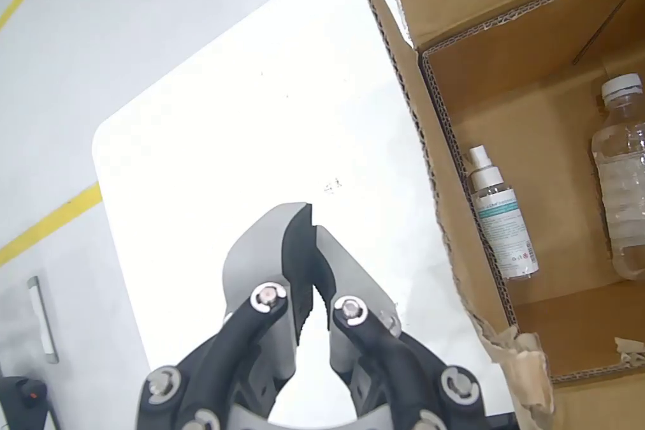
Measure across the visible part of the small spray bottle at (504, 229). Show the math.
Real size ≈ 13.8 cm
Edges: (477, 147), (520, 278)
Size in pixels = √((520 - 477)² + (278 - 147)²) = 138 px
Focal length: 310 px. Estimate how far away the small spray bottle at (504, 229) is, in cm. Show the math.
Depth = focal length × real size / size in pixels = 310 × 13.8 / 138 = 31.0 cm
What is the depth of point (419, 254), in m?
0.360
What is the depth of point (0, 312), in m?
1.762
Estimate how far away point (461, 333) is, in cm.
34.4
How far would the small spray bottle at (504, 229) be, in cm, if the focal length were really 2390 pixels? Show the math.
Depth = focal length × real size / size in pixels = 2390 × 13.8 / 138 = 239.0 cm
